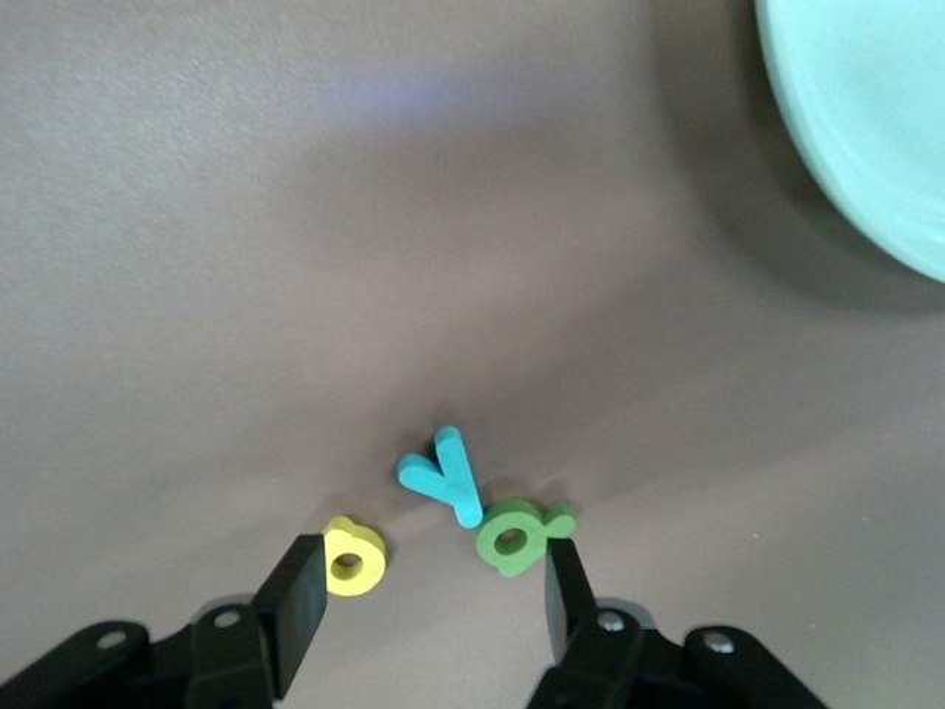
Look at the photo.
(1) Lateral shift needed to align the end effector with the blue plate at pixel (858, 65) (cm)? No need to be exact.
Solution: 11 cm right.
